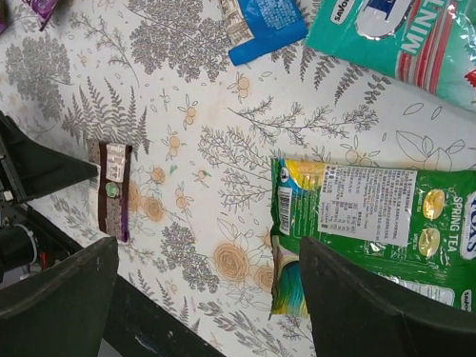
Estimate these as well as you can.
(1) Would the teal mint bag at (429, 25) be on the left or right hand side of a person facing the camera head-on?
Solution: Left.
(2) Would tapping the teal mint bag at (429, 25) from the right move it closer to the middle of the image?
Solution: Yes.
